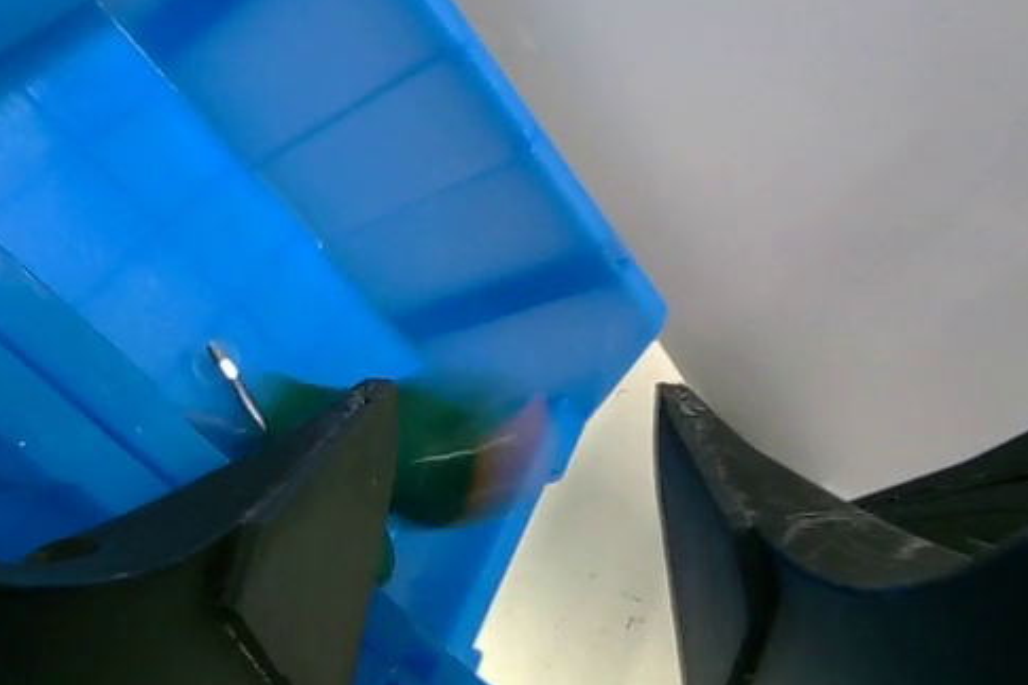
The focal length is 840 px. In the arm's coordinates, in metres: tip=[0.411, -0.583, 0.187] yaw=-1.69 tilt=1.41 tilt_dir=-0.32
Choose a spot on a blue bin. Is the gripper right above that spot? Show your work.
Blue bin: pixel (198, 109)
Where the gripper would land: (118, 505)
Offset right in the picture ≈ -0.006 m (measured in the arm's xy plane; from this camera angle, the point appears right of the landing spot)
Offset up in the picture ≈ 0.134 m
Picture right, in the arm's axes = (cos(yaw), sin(yaw)) = (cos(-1.69), sin(-1.69)) = (-0.119, -0.993)
Picture up, in the arm's axes = (-sin(yaw), cos(yaw)) = (0.993, -0.119)
Move = offset right × picture right + offset up × picture up = -0.006 × (-0.119, -0.993) + 0.134 × (0.993, -0.119) = (0.134, -0.010) m
Goal = tip + move = (0.411, -0.583) + (0.134, -0.010) = (0.545, -0.593) m
Length of the move = √(0.134² + (-0.010)²) = 0.134 m
Lined up (within 0.02 m)? 0.134 ≥ 0.02, so no
